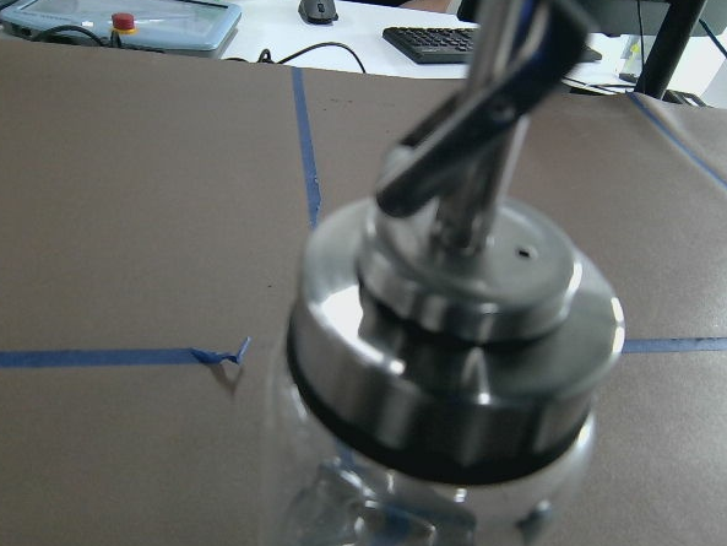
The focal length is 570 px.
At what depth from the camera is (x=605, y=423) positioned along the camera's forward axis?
286 mm

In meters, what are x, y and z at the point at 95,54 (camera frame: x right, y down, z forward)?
(-0.255, -0.207, 0.545)

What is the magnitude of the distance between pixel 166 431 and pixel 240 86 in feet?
1.26

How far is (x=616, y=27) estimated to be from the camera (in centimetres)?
78.0

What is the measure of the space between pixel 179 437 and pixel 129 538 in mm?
45

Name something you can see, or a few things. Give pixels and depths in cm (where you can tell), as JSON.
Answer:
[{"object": "keyboard", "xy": [468, 43]}, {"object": "mouse", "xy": [315, 6], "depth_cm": 106.1}]

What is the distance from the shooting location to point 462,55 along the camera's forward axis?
99.9cm

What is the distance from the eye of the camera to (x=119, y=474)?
0.23m

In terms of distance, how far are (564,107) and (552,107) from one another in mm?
17

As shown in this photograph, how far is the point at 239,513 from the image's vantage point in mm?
223

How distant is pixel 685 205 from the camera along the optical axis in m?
0.49

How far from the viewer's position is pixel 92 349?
0.28m

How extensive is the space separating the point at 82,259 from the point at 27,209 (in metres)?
0.06

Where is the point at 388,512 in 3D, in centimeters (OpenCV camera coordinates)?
(0.6, 5.6, 13.2)

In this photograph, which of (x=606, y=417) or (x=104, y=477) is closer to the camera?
(x=104, y=477)

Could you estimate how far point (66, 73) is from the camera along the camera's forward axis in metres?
0.50

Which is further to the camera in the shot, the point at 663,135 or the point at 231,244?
the point at 663,135
